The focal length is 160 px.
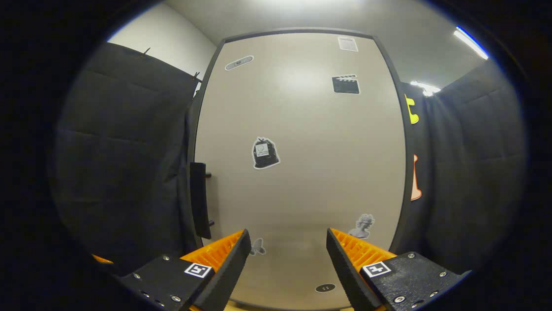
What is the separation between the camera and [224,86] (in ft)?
0.896

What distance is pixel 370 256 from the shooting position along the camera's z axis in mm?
75

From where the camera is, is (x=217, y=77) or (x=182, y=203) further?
(x=182, y=203)

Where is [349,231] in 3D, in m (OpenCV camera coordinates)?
(0.108, 0.130, 0.191)

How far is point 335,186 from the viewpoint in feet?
0.665

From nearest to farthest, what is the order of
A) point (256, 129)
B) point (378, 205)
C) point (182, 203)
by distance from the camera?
point (378, 205) → point (256, 129) → point (182, 203)

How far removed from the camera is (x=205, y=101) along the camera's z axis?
282 mm

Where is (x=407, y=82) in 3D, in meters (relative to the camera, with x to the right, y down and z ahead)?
(0.887, -0.597, 0.677)

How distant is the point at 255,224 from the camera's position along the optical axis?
0.229m

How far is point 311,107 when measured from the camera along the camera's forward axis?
0.221m

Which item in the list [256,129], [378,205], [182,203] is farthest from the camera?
[182,203]

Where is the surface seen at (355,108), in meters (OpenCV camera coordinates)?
(0.116, -0.081, 0.202)

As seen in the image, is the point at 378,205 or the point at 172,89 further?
the point at 172,89

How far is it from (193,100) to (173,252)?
4.122 ft

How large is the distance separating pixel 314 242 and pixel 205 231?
6.92 inches

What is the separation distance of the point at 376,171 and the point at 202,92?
1.196 ft

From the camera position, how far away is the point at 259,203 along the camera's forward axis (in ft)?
0.754

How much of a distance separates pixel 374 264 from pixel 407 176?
0.589ft

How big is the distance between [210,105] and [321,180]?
25.2 centimetres

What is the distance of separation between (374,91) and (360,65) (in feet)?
0.210

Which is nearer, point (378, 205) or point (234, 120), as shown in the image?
point (378, 205)

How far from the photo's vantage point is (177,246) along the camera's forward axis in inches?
26.65

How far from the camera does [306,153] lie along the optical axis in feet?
0.714
